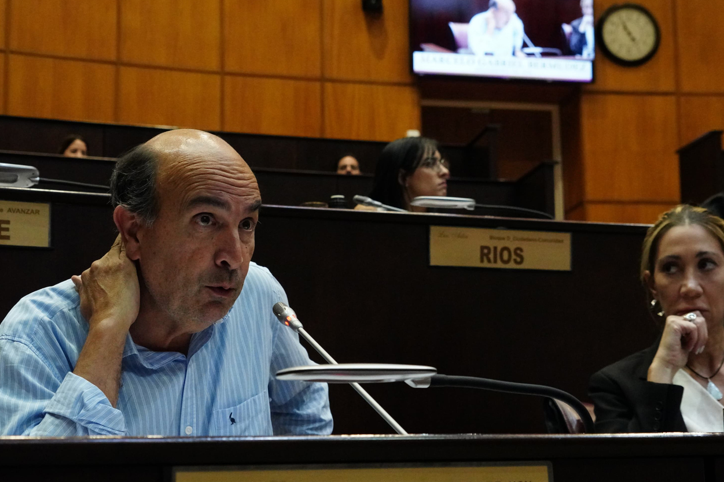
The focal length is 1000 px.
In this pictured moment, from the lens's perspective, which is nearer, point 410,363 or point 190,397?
point 190,397

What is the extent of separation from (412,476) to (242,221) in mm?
744

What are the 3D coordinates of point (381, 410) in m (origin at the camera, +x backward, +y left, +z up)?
(-1.31, -0.03, -0.22)

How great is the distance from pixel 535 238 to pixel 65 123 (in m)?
3.88

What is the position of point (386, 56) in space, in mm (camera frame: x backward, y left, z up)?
(-7644, -186, 1403)

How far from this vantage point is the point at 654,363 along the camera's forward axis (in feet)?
6.47

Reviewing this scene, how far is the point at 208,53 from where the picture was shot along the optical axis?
24.0 feet

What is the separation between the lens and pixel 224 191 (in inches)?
58.6

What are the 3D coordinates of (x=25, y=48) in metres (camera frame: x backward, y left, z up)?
(-6.88, 2.29, 1.31)

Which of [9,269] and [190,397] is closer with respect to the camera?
[190,397]

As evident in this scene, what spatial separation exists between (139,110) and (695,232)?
5505 mm

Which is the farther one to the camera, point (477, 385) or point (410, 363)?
point (410, 363)

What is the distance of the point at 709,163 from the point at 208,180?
4.82m

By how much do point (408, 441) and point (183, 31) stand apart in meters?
6.77

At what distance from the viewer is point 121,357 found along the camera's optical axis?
1394 mm

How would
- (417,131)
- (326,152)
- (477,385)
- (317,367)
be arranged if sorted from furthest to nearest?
(417,131)
(326,152)
(477,385)
(317,367)

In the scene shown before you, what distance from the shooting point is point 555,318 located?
2.52m

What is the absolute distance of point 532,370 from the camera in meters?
2.47

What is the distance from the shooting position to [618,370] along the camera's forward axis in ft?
6.68

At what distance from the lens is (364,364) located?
101cm

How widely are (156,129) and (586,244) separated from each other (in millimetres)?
3648

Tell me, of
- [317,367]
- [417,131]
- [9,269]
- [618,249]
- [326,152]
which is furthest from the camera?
[417,131]

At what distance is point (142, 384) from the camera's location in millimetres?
1459
